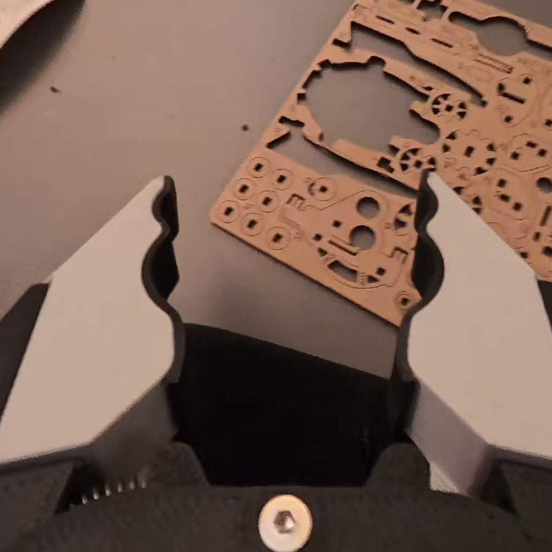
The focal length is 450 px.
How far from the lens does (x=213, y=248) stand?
19.1 centimetres

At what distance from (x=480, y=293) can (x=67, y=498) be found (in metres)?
0.074

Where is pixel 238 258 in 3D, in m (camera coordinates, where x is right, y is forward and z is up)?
(-0.015, 0.189, 0.009)

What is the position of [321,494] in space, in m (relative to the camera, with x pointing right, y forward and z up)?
(0.006, 0.057, -0.025)

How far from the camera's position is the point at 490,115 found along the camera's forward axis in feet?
0.623

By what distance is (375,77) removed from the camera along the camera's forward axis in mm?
203

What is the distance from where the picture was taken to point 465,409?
0.068 m

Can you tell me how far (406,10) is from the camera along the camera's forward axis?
20.6 cm

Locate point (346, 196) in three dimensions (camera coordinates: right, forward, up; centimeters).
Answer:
(3.1, 18.8, 3.6)

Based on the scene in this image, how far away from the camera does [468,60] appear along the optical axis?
197 mm

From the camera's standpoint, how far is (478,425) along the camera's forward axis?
6.6cm

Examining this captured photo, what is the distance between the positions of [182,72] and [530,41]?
17.3 cm

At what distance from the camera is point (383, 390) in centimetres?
16.5

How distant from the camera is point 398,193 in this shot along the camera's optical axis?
0.189 m
